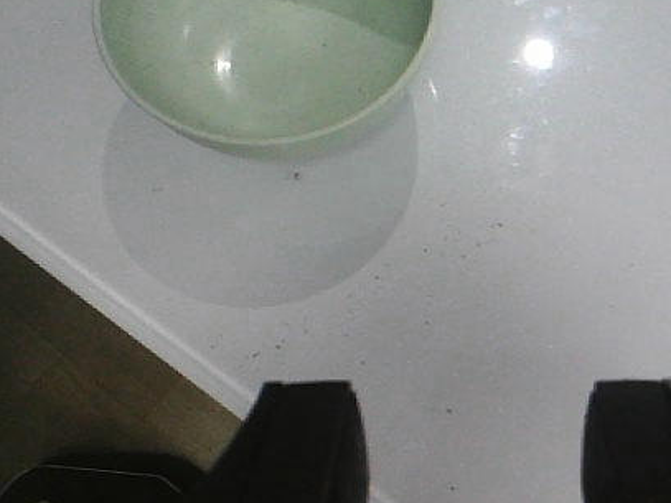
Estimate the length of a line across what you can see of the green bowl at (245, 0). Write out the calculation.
Physical size ≈ 12.9 cm
Endpoints: (94, 0), (432, 0)
Apparent size = 432 - 94 = 338 px
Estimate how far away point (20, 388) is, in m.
1.00
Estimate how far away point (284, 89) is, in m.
0.36
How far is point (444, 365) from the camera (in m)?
0.33
